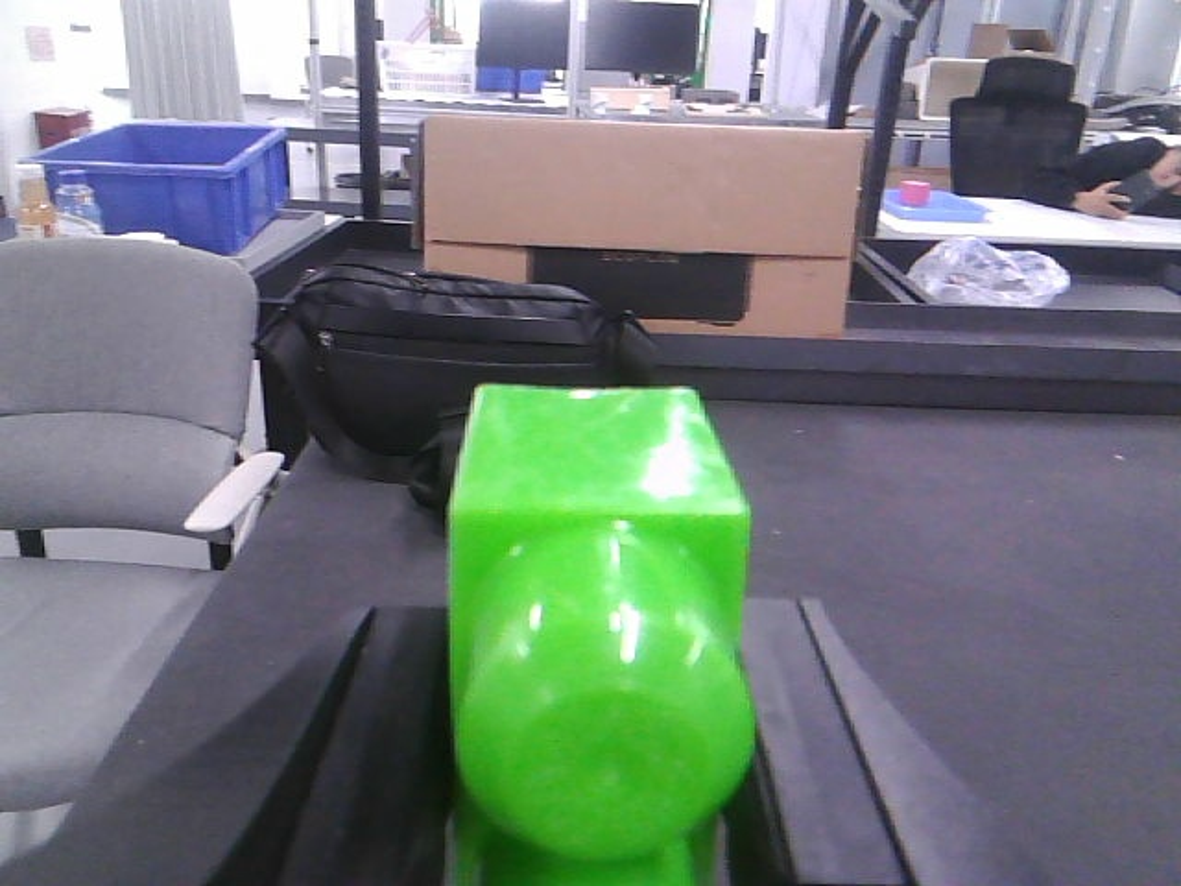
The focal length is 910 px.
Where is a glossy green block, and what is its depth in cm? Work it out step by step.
Position in the image: (602, 554)
Endpoints: (448, 634), (740, 636)
Apparent size = √((740 − 448)² + (636 − 634)²) = 292 px
Actual size ≈ 2.8 cm
Distance = focal length × actual size / apparent size = 910 × 2.8 / 292 = 8.7 cm
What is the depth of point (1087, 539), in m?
0.747
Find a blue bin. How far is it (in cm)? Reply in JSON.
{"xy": [157, 178], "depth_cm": 147.9}
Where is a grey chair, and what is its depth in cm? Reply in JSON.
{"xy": [113, 388], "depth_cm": 125.6}
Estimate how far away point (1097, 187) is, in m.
2.367
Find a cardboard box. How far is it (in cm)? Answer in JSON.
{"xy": [639, 203], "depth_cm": 94.2}
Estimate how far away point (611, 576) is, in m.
0.082
